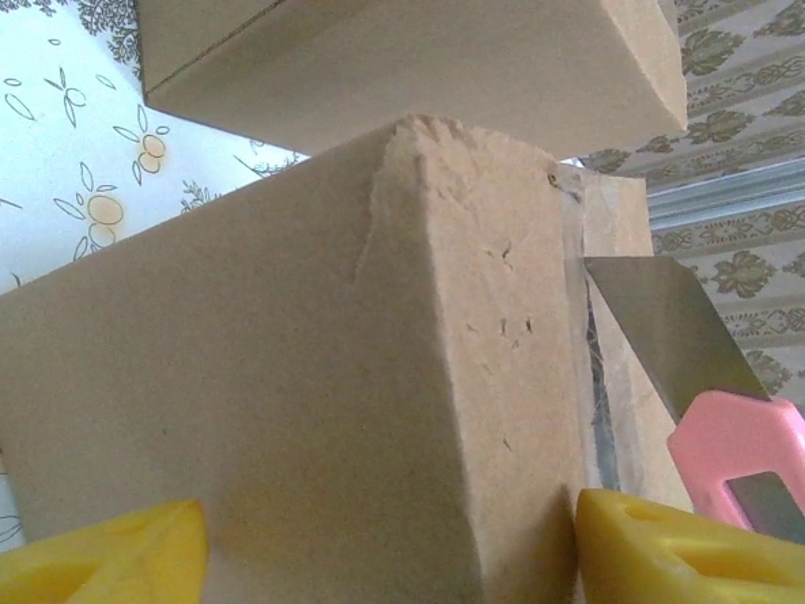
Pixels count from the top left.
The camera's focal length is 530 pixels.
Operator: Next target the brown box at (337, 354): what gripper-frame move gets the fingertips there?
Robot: About 0.7 centimeters to the left, 3.6 centimeters up and 0.4 centimeters back.
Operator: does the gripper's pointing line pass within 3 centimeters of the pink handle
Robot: No.
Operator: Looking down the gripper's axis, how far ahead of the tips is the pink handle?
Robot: 1.1 centimeters ahead.
